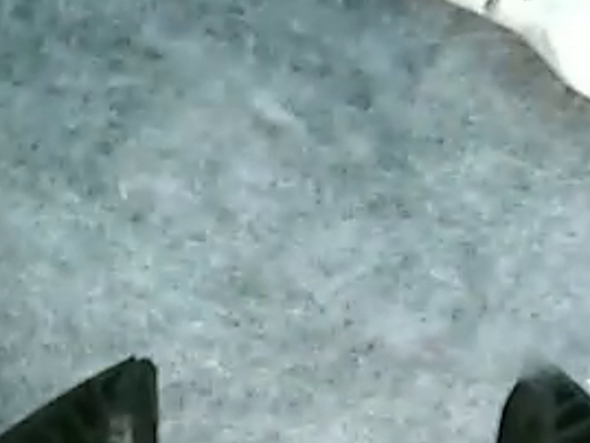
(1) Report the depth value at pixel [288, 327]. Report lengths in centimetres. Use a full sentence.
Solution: Along the camera's viewing axis, pixel [288, 327] is 15.7 cm out.
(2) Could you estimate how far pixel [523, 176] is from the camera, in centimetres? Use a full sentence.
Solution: The distance from the camera to pixel [523, 176] is 14.9 cm.
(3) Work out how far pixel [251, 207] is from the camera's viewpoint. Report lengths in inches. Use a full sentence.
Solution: From where the picture was taken, pixel [251, 207] is about 5.9 in away.
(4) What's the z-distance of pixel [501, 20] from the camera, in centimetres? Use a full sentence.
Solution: Pixel [501, 20] has a depth from the camera of 13.3 cm.
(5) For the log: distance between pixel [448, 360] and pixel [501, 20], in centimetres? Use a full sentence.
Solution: The real-world distance between pixel [448, 360] and pixel [501, 20] is approximately 5.6 cm.
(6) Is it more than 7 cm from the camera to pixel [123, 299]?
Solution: yes
